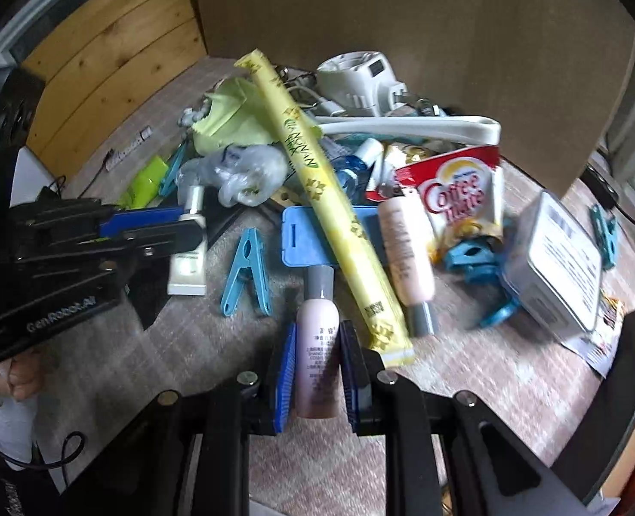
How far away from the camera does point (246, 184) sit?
5.58 inches

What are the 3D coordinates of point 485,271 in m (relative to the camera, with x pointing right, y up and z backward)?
(0.088, -0.007, -0.118)

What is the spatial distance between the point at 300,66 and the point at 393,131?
0.608ft

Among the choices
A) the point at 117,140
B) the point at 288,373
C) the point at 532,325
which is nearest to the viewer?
the point at 288,373

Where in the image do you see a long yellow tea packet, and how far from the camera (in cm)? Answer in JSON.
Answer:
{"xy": [320, 195], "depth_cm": 13.8}

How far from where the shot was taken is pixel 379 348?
12.3 cm

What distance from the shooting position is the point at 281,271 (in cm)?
15.7

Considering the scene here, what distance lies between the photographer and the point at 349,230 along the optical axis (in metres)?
0.132

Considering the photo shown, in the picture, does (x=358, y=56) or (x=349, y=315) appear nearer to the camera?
(x=349, y=315)

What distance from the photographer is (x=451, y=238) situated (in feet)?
0.442

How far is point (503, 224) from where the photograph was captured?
13.6 cm

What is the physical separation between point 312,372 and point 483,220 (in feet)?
0.380

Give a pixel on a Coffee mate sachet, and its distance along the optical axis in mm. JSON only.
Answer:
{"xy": [458, 195], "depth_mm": 130}

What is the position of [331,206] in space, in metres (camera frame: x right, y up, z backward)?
(0.007, 0.027, -0.136)

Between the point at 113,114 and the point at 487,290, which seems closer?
the point at 487,290

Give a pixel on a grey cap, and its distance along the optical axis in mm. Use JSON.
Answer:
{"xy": [320, 283], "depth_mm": 122}

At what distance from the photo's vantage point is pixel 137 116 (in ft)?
1.033

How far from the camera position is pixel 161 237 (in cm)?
12.0

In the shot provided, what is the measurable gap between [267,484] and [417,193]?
19.0 centimetres

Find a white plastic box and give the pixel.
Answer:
(561, 264)

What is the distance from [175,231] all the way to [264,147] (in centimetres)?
7.3
